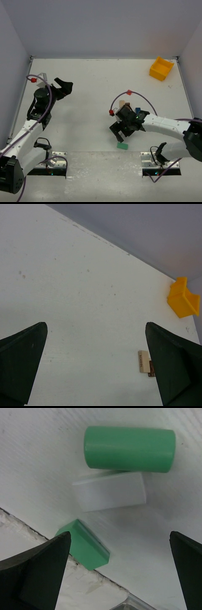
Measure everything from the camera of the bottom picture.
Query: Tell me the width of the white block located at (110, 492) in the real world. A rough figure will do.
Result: Just about 3 cm.
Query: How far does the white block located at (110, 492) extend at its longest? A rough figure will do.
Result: Best guess, 6 cm.
